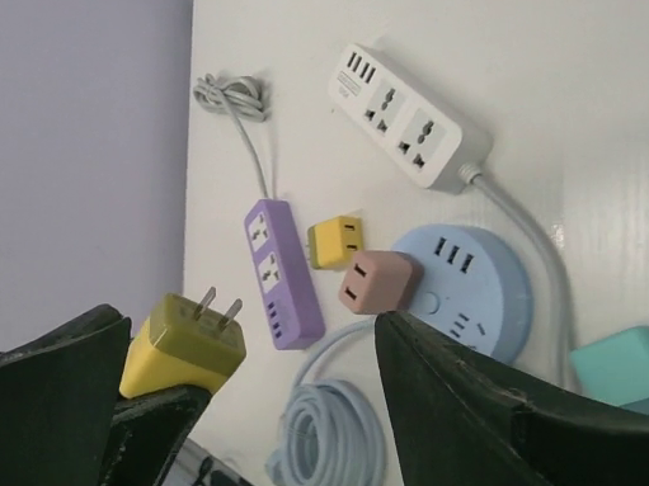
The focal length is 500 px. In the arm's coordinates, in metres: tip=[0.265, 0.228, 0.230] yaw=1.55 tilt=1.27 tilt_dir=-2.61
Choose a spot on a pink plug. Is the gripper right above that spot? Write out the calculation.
Pink plug: pixel (381, 279)
Where the gripper would land: (617, 311)
Offset right in the image ≈ -0.106 m
Offset up in the image ≈ 0.019 m
Image right, in the arm's axes = (cos(yaw), sin(yaw)) = (cos(1.55), sin(1.55)) = (0.021, 1.000)
Image up, in the arm's axes = (-sin(yaw), cos(yaw)) = (-1.000, 0.021)
Move = offset right × image right + offset up × image up = -0.106 × (0.021, 1.000) + 0.019 × (-1.000, 0.021) = (-0.021, -0.106) m
Target = tip + move = (0.265, 0.228) + (-0.021, -0.106) = (0.244, 0.122) m
Length of the move = √((-0.021)² + (-0.106)²) = 0.108 m
Lined up (within 0.02 m)? 0.108 ≥ 0.02, so no
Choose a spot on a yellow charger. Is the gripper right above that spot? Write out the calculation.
Yellow charger: pixel (187, 343)
Where the gripper would land: (617, 311)
Offset right in the image ≈ -0.060 m
Offset up in the image ≈ -0.012 m
Image right, in the arm's axes = (cos(yaw), sin(yaw)) = (cos(1.55), sin(1.55)) = (0.021, 1.000)
Image up, in the arm's axes = (-sin(yaw), cos(yaw)) = (-1.000, 0.021)
Move = offset right × image right + offset up × image up = -0.060 × (0.021, 1.000) + (-0.012) × (-1.000, 0.021) = (0.011, -0.060) m
Target = tip + move = (0.265, 0.228) + (0.011, -0.060) = (0.276, 0.168) m
Length of the move = √(0.011² + (-0.060)²) = 0.061 m
Lined up (within 0.02 m)? 0.061 ≥ 0.02, so no
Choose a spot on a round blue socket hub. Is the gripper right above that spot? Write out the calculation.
Round blue socket hub: pixel (474, 295)
Where the gripper would land: (617, 311)
Offset right in the image ≈ -0.066 m
Offset up in the image ≈ 0.010 m
Image right, in the arm's axes = (cos(yaw), sin(yaw)) = (cos(1.55), sin(1.55)) = (0.021, 1.000)
Image up, in the arm's axes = (-sin(yaw), cos(yaw)) = (-1.000, 0.021)
Move = offset right × image right + offset up × image up = -0.066 × (0.021, 1.000) + 0.010 × (-1.000, 0.021) = (-0.011, -0.066) m
Target = tip + move = (0.265, 0.228) + (-0.011, -0.066) = (0.254, 0.162) m
Length of the move = √((-0.011)² + (-0.066)²) = 0.067 m
Lined up (within 0.02 m)? 0.067 ≥ 0.02, so no
